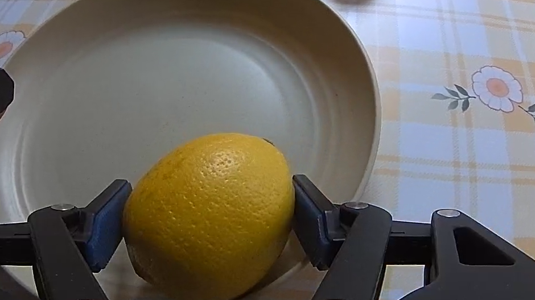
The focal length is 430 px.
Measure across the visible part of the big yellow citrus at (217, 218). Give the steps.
Actual size ≈ 4.7 cm
Edges: (123, 218), (292, 218)
Size in pixels = 292 − 123 = 169 px
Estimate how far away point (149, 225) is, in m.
0.106
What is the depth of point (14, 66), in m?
0.220
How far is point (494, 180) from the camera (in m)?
0.155
